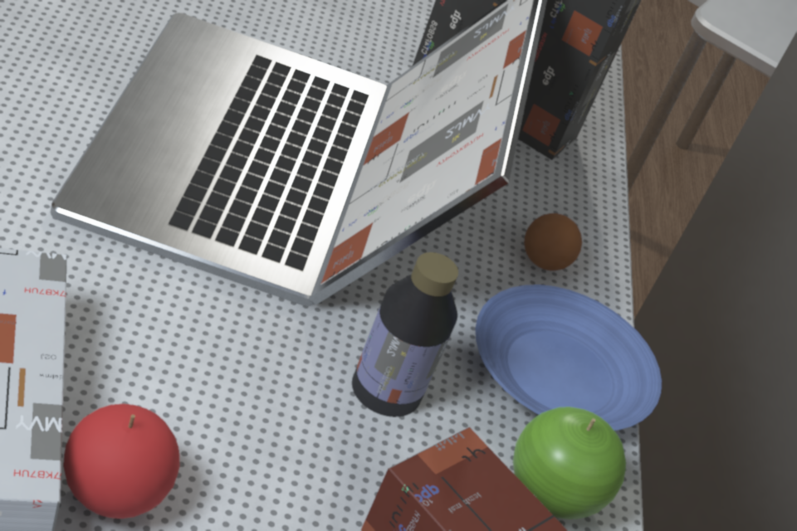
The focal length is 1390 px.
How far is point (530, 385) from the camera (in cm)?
107.4
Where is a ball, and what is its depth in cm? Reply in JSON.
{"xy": [553, 241], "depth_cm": 115.6}
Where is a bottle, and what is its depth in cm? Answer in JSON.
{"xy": [408, 338], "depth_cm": 96.0}
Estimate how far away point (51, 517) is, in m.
0.811
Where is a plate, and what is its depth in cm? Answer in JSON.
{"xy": [567, 354], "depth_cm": 111.2}
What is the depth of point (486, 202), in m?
1.236
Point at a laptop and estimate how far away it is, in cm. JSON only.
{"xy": [300, 153], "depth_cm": 119.2}
